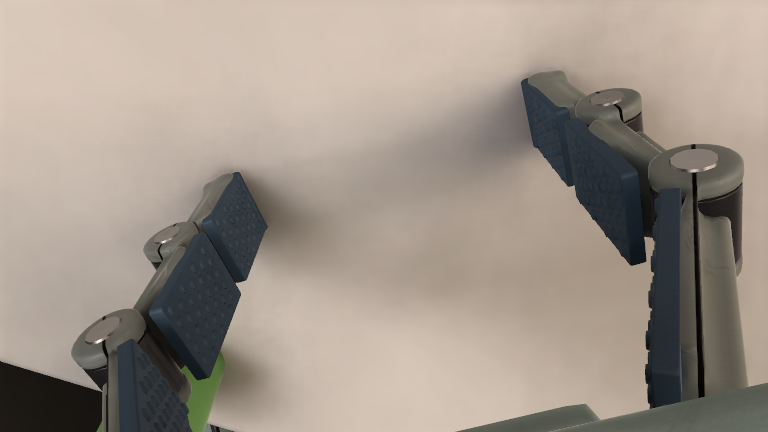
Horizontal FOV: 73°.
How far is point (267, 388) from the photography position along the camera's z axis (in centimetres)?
23.8

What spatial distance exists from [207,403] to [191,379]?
0.012 m

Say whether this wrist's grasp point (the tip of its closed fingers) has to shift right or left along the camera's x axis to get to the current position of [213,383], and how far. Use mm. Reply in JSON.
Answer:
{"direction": "left", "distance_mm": 70}

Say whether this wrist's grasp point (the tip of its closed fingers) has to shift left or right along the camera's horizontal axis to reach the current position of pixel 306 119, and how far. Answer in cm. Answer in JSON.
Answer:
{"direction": "left", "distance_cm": 2.7}

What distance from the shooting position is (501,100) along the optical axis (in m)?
0.174

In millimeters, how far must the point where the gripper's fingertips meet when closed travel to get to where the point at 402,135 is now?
18

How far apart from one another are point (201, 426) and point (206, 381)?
17mm

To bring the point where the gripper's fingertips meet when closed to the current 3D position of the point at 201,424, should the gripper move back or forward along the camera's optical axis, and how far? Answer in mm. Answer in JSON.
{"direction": "forward", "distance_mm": 28}

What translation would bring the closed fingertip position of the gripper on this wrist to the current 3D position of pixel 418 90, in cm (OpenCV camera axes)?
(1.0, -2.8, 0.1)

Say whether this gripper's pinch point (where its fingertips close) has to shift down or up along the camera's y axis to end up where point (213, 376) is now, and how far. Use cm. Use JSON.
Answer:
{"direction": "down", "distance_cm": 7.9}

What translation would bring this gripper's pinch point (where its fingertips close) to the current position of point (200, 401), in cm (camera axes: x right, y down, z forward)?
(-7.1, 8.4, 3.1)

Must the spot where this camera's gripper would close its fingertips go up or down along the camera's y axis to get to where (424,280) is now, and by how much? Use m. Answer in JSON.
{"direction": "down", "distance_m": 0.039}

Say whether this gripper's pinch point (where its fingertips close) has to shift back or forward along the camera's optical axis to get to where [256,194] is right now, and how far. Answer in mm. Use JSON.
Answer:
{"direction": "forward", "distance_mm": 19}

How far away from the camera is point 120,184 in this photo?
0.186m

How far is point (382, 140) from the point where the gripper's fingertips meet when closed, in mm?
16

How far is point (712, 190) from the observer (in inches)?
3.71

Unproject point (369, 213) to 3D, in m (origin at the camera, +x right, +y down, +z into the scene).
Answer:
(-0.005, -0.001, 0.194)

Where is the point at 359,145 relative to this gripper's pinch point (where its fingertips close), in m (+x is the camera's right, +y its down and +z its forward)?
(-0.009, -0.011, 0.011)

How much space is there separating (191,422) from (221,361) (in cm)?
3.6

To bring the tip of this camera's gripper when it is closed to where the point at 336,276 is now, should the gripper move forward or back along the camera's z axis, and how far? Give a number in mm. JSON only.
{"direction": "forward", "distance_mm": 38}
